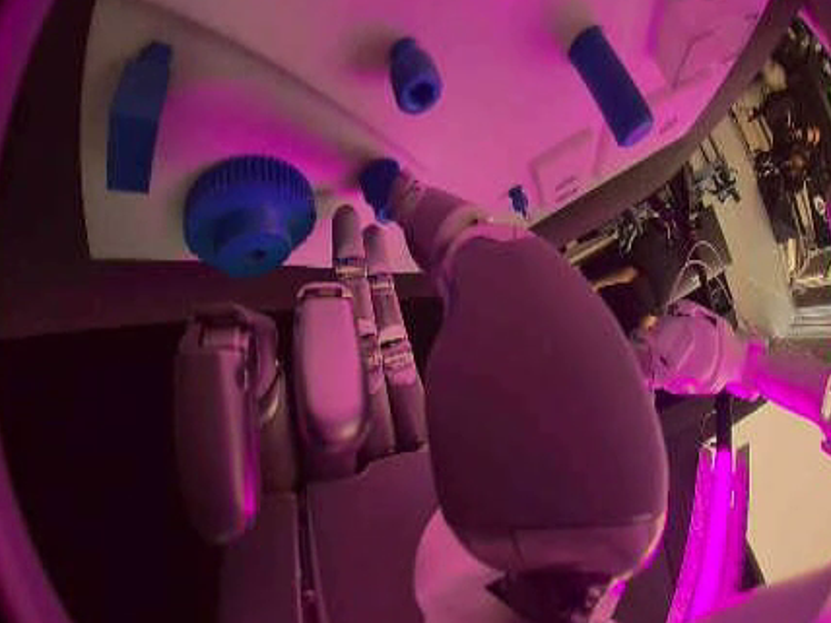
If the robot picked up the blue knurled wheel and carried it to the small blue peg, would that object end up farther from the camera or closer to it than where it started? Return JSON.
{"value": "closer"}
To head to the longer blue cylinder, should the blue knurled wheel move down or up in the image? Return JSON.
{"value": "up"}
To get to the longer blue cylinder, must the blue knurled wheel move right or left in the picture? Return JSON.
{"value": "right"}
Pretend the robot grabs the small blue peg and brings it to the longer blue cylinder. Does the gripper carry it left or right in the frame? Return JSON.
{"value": "right"}
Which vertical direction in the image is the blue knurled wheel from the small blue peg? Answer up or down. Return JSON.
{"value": "down"}
